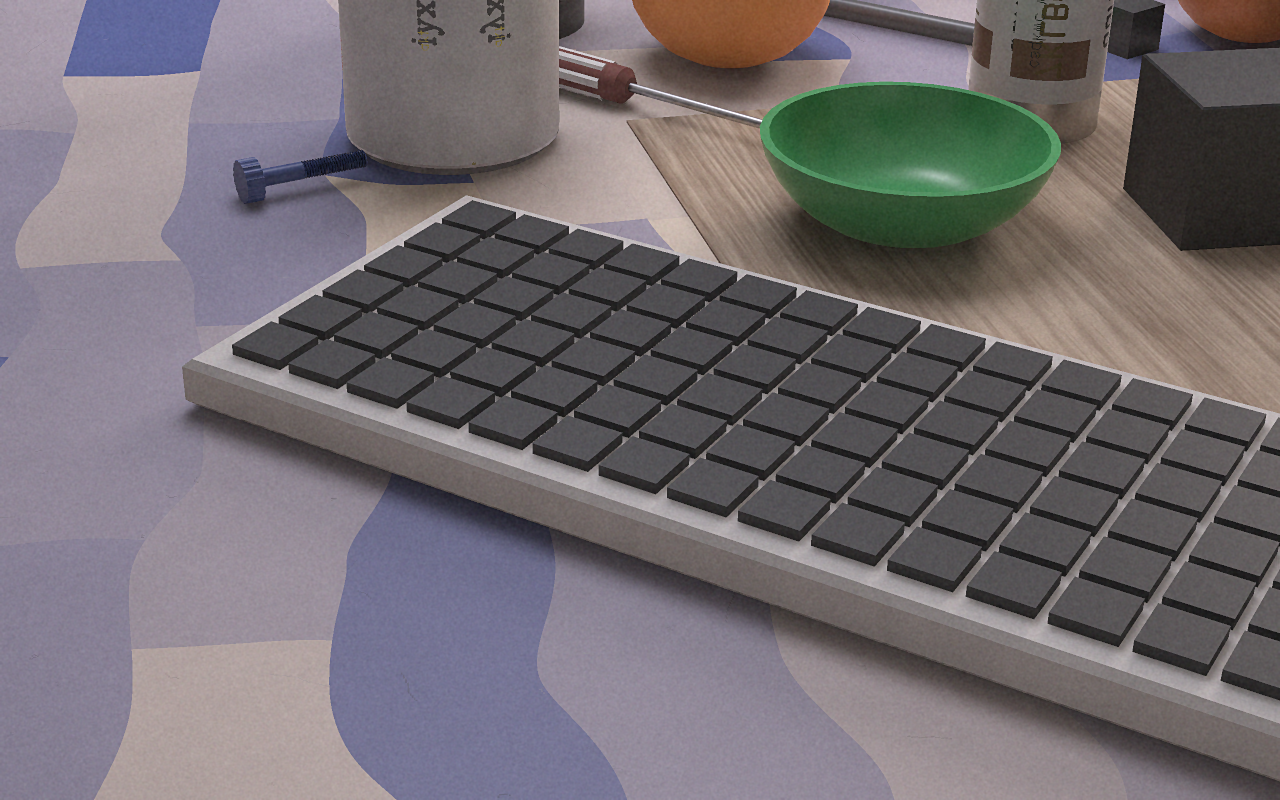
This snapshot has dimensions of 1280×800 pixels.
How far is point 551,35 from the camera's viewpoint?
67.9 cm

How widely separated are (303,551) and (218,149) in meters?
0.253

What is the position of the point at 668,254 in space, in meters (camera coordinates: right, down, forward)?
(0.008, -0.042, 0.589)

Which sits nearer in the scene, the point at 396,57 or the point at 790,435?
the point at 790,435

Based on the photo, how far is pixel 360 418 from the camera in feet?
1.678

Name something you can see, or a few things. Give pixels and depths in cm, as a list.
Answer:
- block (1135, 27): 78.4 cm
- bolt (260, 178): 65.1 cm

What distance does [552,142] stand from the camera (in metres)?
0.707

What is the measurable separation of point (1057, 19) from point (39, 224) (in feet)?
1.123

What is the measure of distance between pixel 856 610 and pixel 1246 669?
8.4 centimetres

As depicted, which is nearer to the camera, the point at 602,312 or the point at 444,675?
the point at 444,675

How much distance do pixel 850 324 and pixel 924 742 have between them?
0.513ft

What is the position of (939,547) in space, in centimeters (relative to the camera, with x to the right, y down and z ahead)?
(6.8, 3.3, 45.9)

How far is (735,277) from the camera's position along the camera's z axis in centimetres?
58.0

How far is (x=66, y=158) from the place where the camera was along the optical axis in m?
0.688

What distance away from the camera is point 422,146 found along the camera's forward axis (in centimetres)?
67.3

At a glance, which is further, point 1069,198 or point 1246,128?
point 1069,198

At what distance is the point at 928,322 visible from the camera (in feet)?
1.841

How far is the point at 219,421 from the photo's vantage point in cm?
53.7
